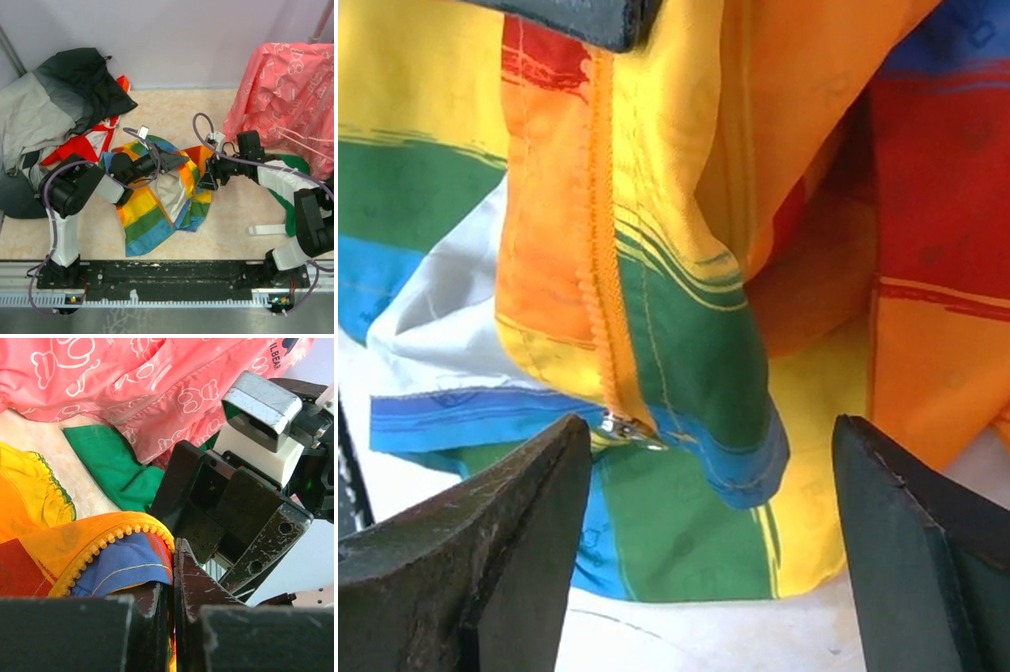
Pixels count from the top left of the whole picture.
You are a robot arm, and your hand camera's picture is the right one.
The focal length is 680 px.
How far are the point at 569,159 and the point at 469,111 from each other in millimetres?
203

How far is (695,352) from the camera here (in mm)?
115

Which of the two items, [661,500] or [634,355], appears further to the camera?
[661,500]

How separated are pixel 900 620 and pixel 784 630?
0.450ft

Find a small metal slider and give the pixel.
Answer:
(621, 423)

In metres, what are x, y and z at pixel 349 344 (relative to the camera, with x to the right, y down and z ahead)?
(-0.163, 0.004, 0.357)

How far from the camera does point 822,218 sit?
193 millimetres

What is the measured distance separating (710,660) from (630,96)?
0.20 metres

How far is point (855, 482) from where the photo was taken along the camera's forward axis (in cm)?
12.5

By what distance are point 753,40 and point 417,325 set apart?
0.512 feet

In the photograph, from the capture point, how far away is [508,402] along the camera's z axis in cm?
22.4

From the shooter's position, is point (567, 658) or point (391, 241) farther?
point (391, 241)

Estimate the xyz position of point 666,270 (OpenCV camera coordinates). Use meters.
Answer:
(-0.001, -0.010, 0.107)

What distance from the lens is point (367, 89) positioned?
28.6cm

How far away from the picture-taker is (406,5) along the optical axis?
280 mm

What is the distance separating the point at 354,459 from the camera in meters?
0.34

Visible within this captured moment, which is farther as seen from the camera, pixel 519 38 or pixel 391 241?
pixel 391 241

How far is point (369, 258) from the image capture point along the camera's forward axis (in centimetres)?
32.8
